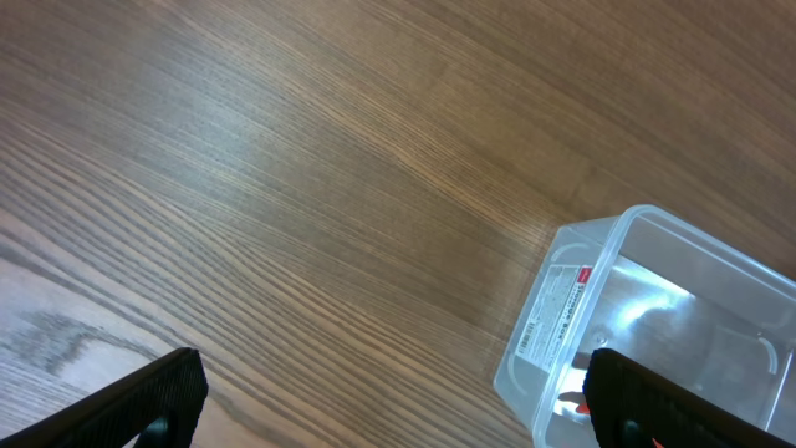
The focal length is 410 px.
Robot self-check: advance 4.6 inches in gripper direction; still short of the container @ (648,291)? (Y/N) Y
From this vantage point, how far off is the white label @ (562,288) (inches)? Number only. 11.9
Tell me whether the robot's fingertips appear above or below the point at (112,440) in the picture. above
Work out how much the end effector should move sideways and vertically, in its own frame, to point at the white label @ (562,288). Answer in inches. right: 4.9, down: 4.1
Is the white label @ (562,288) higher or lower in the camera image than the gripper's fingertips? higher
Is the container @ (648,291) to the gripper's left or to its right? right
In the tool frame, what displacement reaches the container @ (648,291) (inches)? right: 9.3, down: 6.0, forward: 9.5
